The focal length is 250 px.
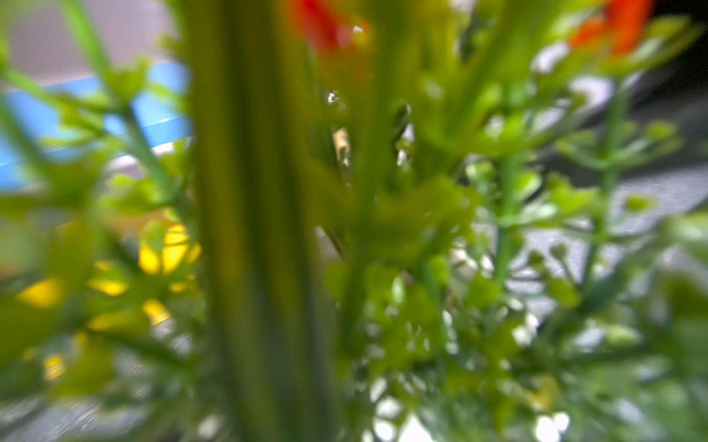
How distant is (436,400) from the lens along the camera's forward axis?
6.5 centimetres

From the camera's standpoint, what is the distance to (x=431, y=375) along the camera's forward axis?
8.8 cm

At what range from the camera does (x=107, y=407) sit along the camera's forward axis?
0.07m

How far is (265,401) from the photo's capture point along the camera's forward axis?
6.2cm

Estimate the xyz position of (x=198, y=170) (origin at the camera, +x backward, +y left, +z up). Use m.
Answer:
(-0.047, 0.030, 0.008)

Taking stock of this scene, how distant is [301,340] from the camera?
60 millimetres

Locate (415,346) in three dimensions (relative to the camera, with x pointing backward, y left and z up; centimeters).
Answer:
(-8.0, -1.9, -3.8)

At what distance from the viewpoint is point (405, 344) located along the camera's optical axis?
7.9 centimetres

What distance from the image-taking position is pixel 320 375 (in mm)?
66

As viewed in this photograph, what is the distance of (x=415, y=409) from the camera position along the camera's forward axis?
89mm

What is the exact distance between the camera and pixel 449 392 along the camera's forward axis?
0.09m
